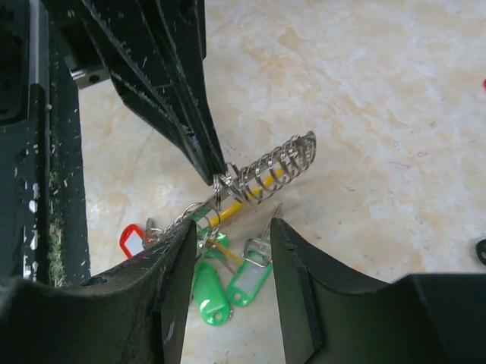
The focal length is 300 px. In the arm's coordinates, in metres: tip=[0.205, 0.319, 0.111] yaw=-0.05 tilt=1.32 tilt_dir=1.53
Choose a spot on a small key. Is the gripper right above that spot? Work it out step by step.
Small key: at (259, 244)
Spot straight below the gripper: (236, 263)
Error right in the image ≈ 0.018 m
Error up in the image ≈ 0.015 m
Image right, in the arm's axes = (cos(yaw), sin(yaw)) = (cos(-0.05), sin(-0.05)) = (0.999, -0.050)
Image up, in the arm's axes = (-sin(yaw), cos(yaw)) = (0.050, 0.999)
Move = error right · image right + error up · image up = 0.018 · (0.999, -0.050) + 0.015 · (0.050, 0.999) = (0.019, 0.014) m
Goal = tip + move = (0.205, 0.319) + (0.019, 0.014) = (0.224, 0.333) m
Length of the move = √(0.019² + 0.014²) = 0.024 m
Lined up (within 0.02 m)? 0.024 ≥ 0.02, so no
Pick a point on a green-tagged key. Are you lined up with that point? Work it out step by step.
Green-tagged key: at (208, 291)
Spot straight below the gripper: (236, 263)
Error right in the image ≈ -0.021 m
Error up in the image ≈ -0.022 m
Image right, in the arm's axes = (cos(yaw), sin(yaw)) = (cos(-0.05), sin(-0.05)) = (0.999, -0.050)
Image up, in the arm's axes = (-sin(yaw), cos(yaw)) = (0.050, 0.999)
Move = error right · image right + error up · image up = -0.021 · (0.999, -0.050) + (-0.022) · (0.050, 0.999) = (-0.022, -0.021) m
Goal = tip + move = (0.205, 0.319) + (-0.022, -0.021) = (0.183, 0.298) m
Length of the move = √((-0.022)² + (-0.021)²) = 0.030 m
Lined up (within 0.02 m)? 0.030 ≥ 0.02, so no
